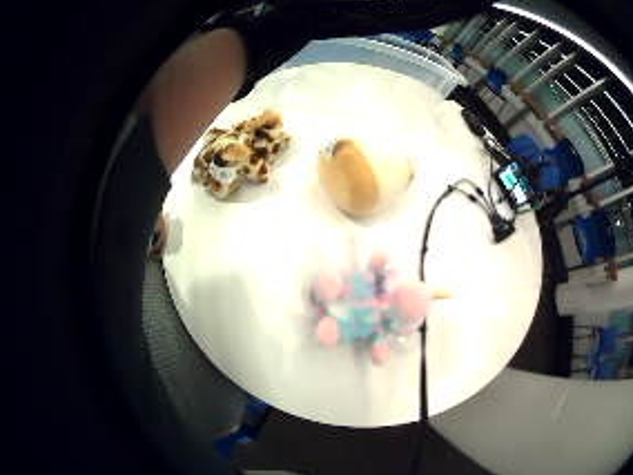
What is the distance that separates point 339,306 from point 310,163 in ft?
0.740

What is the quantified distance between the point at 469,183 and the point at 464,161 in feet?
0.246

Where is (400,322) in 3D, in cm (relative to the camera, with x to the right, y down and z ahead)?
(9.7, 10.6, 19.2)

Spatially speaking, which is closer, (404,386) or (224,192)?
(404,386)

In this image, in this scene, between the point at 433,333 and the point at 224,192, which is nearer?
the point at 433,333

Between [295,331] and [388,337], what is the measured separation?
12.1cm

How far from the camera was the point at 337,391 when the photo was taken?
186mm

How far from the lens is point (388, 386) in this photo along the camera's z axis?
0.597ft

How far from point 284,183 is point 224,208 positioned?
0.362ft

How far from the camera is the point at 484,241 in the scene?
246mm

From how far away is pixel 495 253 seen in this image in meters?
0.236

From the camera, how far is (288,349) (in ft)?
0.694

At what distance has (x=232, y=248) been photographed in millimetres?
264

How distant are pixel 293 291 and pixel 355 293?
0.082 meters

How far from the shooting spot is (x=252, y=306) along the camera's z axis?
0.234 meters

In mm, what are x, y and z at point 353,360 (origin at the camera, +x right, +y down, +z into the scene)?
(36, 159, 200)

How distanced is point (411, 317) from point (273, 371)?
0.199m

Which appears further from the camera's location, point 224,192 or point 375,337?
point 224,192

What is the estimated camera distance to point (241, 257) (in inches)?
10.16

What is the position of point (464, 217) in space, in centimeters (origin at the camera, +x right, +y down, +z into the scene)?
(27.6, -4.4, 26.5)

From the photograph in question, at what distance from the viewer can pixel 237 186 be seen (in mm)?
294
